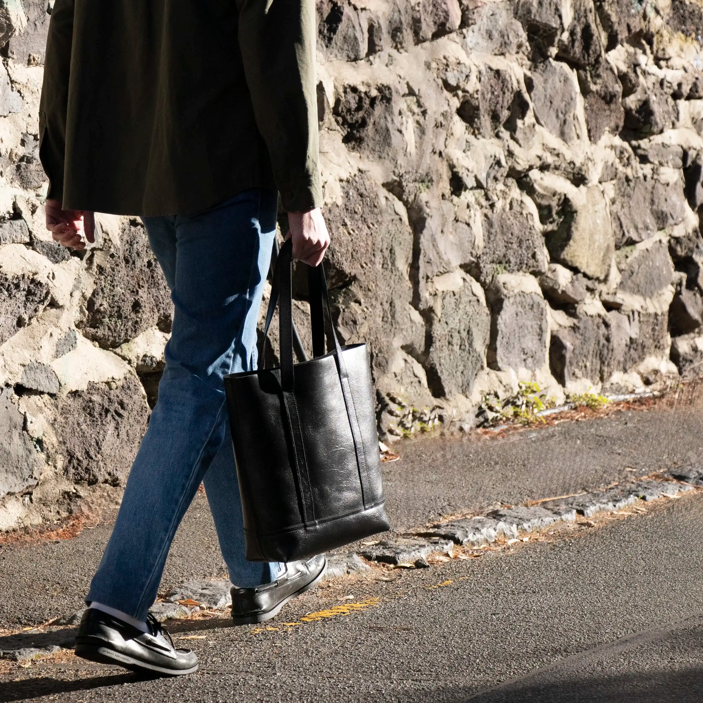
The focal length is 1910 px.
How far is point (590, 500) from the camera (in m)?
6.613
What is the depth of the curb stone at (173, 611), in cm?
482.0
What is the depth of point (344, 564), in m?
5.465
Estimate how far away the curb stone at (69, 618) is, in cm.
471.9
